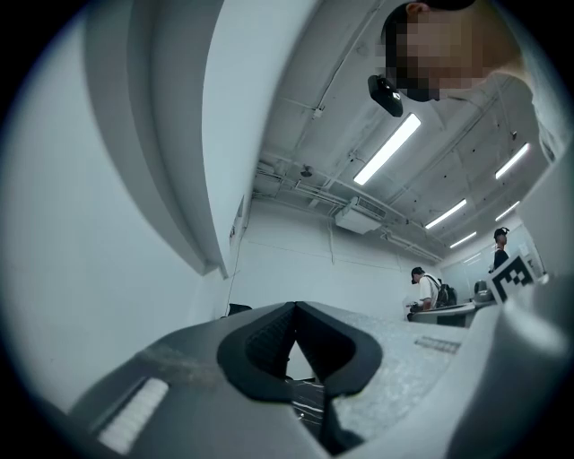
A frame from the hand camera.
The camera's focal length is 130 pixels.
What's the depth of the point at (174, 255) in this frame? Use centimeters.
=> approximately 52.2 centimeters
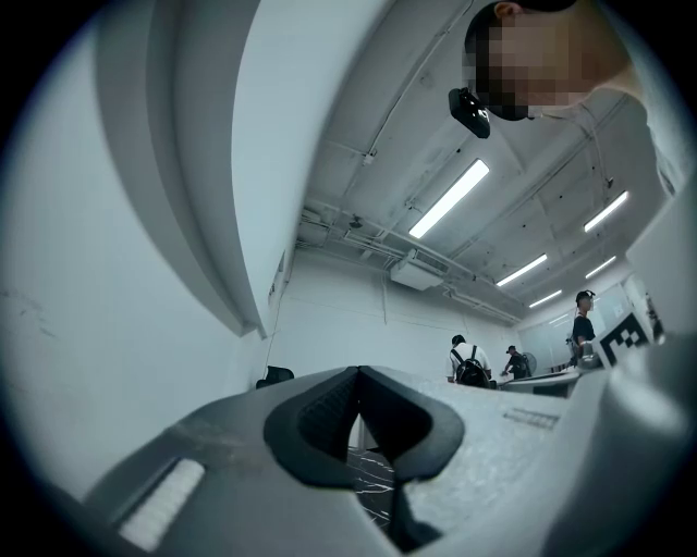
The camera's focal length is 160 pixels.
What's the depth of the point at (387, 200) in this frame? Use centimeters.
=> approximately 207.2 centimeters
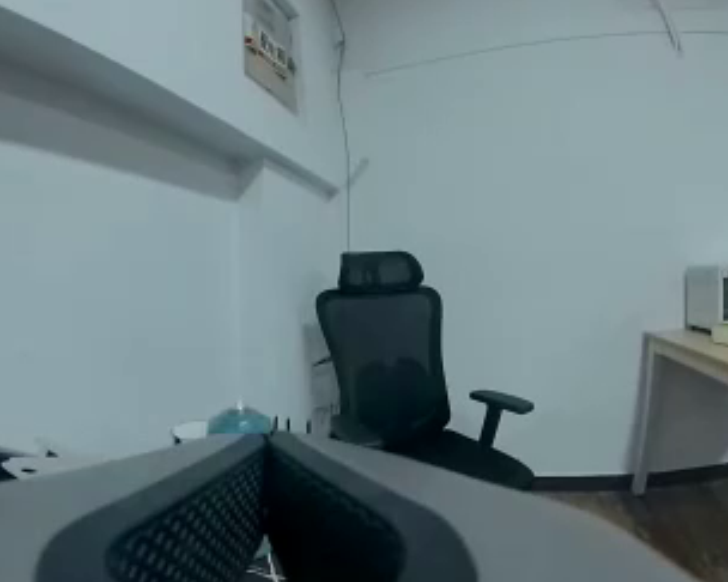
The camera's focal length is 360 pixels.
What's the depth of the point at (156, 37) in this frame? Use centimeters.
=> approximately 56.9 centimeters
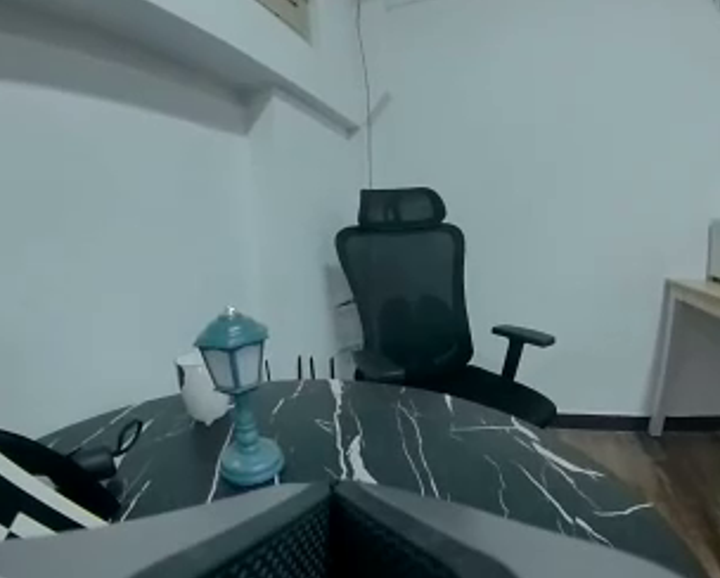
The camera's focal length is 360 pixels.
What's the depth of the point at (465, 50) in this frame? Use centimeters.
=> approximately 143.5 centimeters
